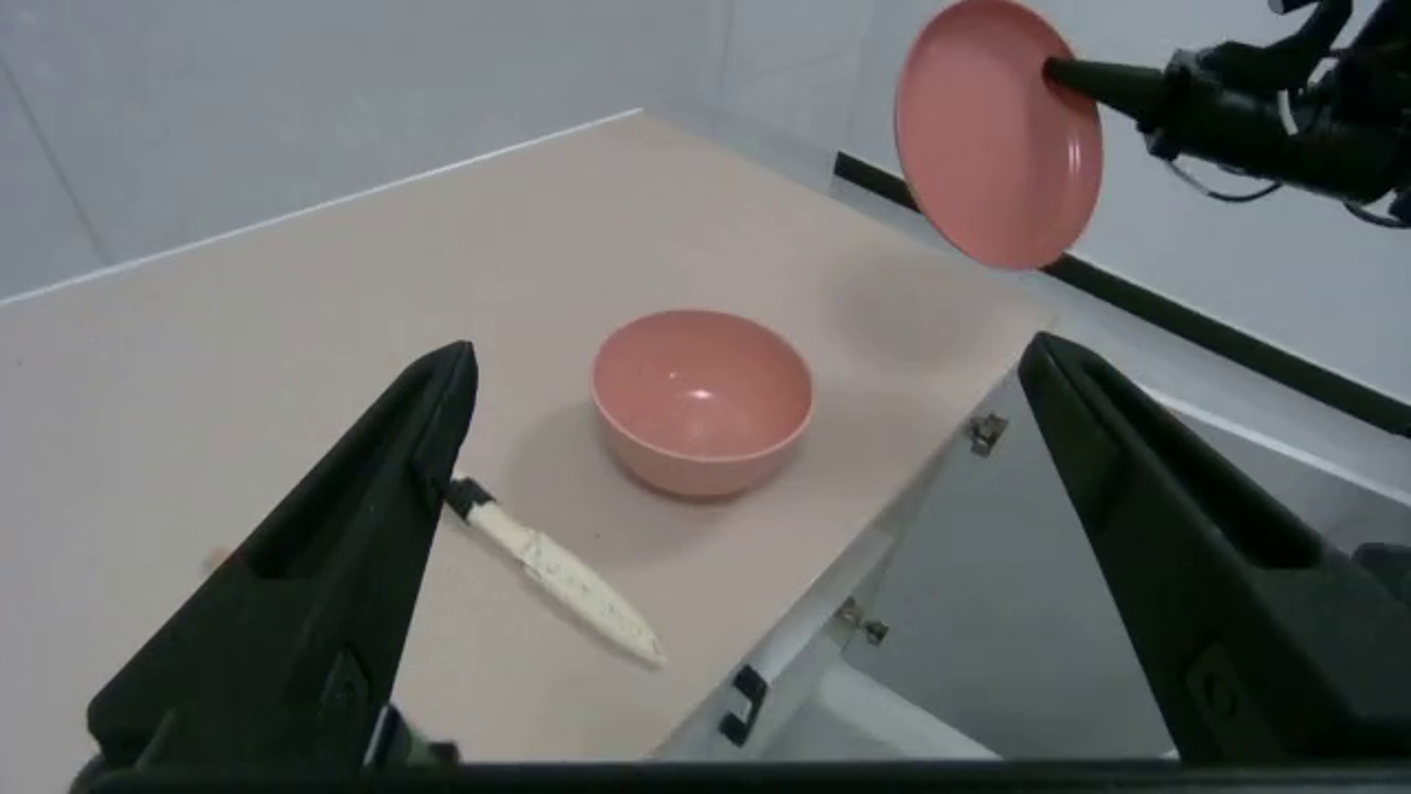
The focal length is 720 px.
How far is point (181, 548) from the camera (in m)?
0.42
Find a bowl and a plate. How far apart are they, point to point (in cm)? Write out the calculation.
Bowl: pixel (702, 402), depth ≈ 53.2 cm
Plate: pixel (997, 133), depth ≈ 50.0 cm
Difference in the image plane ≈ 28.0 cm
Depth difference = 53.2 − 50.0 = 3.2 cm
Straight-line distance = √(difference in the image plane² + depth difference²) = √(28.0² + 3.2²) = 28.2 cm
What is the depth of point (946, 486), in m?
0.84
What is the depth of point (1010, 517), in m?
0.82
